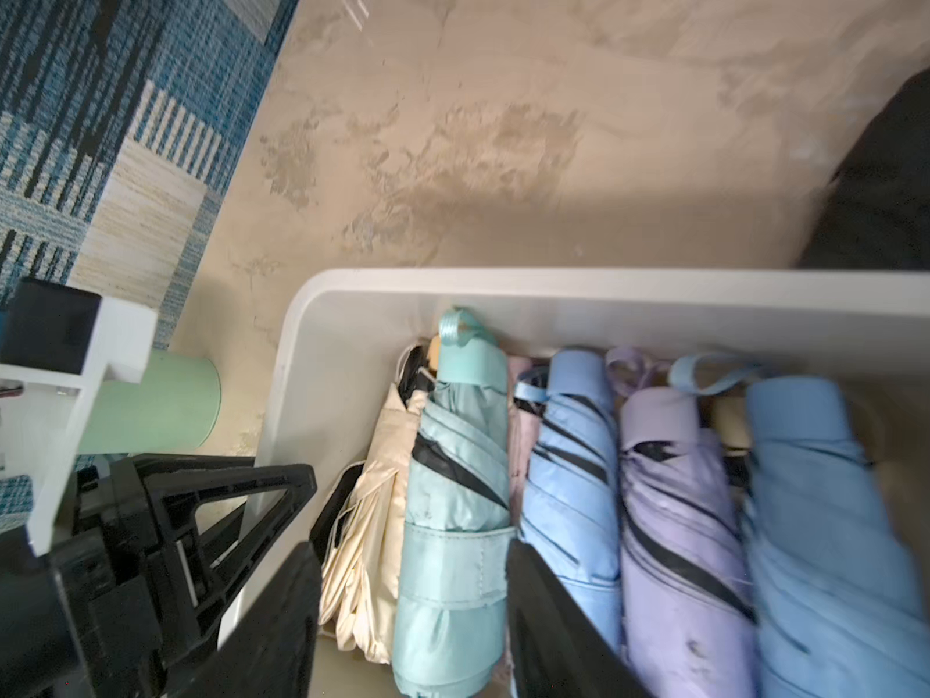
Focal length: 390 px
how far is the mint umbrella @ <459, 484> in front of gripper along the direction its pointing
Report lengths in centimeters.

Depth-wise, along the approach, the mint umbrella @ <459, 484> lies in front of the fingers by 7.9 centimeters.

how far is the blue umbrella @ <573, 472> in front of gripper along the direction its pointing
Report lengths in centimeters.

Depth-wise, along the approach, the blue umbrella @ <573, 472> lies in front of the fingers by 8.0 centimeters.

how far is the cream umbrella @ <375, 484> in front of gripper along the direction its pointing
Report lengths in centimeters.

Depth-wise, along the approach, the cream umbrella @ <375, 484> lies in front of the fingers by 11.1 centimeters.

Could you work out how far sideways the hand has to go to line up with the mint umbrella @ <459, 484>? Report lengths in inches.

The off-center distance of the mint umbrella @ <459, 484> from the gripper centerline is 0.9 inches to the right.

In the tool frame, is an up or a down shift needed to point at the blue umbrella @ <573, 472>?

In the end effector's frame, pointing straight at the blue umbrella @ <573, 472> requires the gripper to move down.

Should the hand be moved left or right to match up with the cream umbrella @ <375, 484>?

Relative to the end effector, the cream umbrella @ <375, 484> falls on the left.

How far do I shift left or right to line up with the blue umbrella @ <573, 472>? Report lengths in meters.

With respect to the gripper tips, the lateral displacement of the blue umbrella @ <573, 472> is 0.076 meters to the right.

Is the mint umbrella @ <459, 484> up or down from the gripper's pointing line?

In the end effector's frame, the vertical direction toward the mint umbrella @ <459, 484> is down.

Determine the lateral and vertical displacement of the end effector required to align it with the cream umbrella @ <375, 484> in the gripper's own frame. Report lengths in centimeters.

The alignment correction needed for the cream umbrella @ <375, 484> in the end effector's frame is 2.3 centimeters to the left and 8.4 centimeters down.

